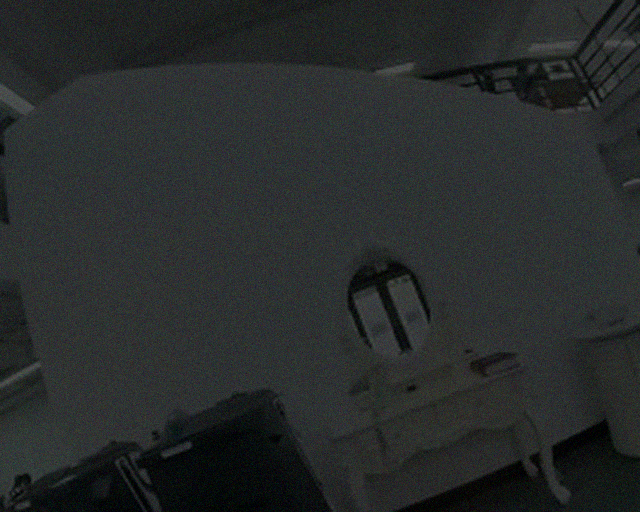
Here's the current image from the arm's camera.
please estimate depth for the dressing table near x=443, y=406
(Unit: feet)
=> 4.8 ft
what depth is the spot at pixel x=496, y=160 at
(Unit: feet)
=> 7.0 ft
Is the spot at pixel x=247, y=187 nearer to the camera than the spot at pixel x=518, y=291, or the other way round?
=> the spot at pixel x=518, y=291
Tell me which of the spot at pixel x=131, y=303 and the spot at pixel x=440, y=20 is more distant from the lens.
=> the spot at pixel x=440, y=20
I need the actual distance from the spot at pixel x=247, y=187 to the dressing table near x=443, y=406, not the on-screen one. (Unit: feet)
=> 5.4 ft
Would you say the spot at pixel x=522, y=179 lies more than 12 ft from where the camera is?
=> no
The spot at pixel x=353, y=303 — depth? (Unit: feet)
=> 6.8 ft
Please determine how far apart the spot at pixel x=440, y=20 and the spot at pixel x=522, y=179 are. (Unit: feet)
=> 14.0 ft
